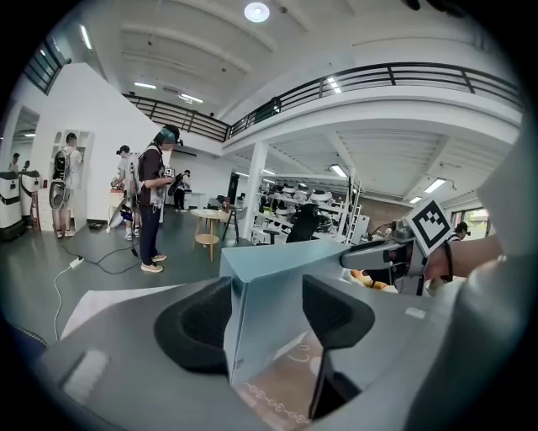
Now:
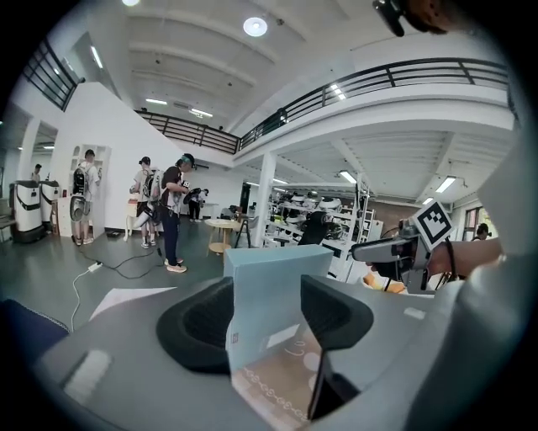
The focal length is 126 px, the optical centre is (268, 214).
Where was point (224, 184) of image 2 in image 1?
[211, 173]
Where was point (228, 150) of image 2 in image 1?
[217, 137]
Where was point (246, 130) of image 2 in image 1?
[237, 118]
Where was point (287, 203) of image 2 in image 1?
[277, 194]
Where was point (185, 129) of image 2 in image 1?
[173, 114]
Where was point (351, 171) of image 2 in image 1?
[343, 165]
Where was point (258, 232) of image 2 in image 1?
[246, 224]
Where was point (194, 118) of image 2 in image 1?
[184, 103]
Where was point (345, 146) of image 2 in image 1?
[338, 140]
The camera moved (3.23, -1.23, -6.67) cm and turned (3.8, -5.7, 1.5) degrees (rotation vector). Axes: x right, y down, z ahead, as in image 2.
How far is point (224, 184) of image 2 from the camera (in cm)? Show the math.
In image 1: (211, 173)
Lens distortion: small
Corrected for the turn = (211, 173) rotated by (-3.8, 5.7, -1.5) degrees = (225, 185)
Shift in x = 225 - 224 = 1 px, too small to triangulate
Depth by eye: about 548.5 cm
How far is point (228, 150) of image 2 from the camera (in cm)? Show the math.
In image 1: (217, 137)
Lens distortion: too large to triangulate
Depth by eye: about 461.5 cm
